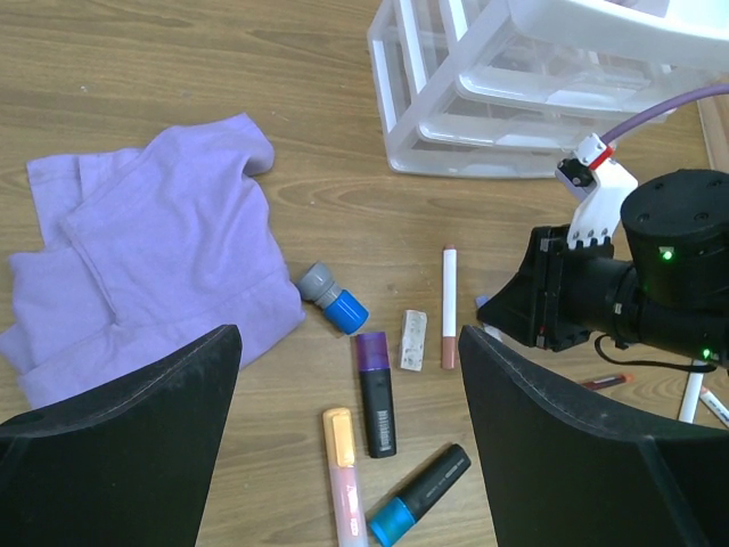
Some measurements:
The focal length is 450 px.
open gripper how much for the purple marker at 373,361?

24mm.

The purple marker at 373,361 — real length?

103mm.

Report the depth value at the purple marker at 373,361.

383mm.

